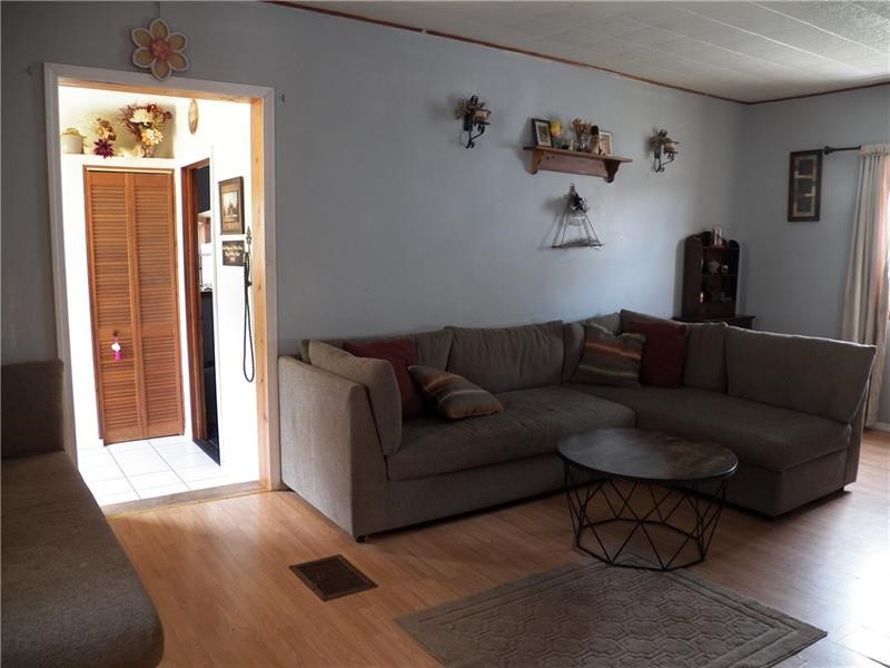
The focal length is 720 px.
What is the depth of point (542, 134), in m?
4.58
